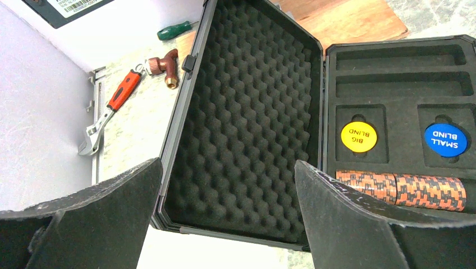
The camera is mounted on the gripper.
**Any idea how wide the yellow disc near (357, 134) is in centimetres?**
4.7 centimeters.

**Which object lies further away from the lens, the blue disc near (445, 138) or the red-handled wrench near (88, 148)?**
The red-handled wrench.

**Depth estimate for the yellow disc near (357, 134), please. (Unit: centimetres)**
35.6 centimeters.

